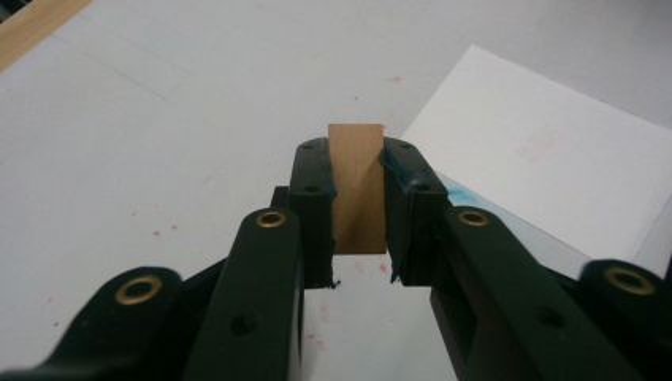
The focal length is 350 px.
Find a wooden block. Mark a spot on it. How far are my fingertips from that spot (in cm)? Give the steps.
Where the fingertips would meet: at (351, 175), depth ≈ 10.8 cm
Wooden block: at (355, 138), depth ≈ 10.4 cm
Ahead = object depth - fingertip depth = 10.4 - 10.8 = -0.4 cm
Right of the fingertips ≈ 0.1 cm
Down from the fingertips ≈ -1.1 cm
Distance = sqrt(ahead^2 + right^2 + down^2) = sqrt((-0.4)^2 + 0.1^2 + (-1.1)^2) = 1.2 cm
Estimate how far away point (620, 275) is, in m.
0.07
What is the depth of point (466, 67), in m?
0.26
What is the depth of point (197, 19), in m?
0.31
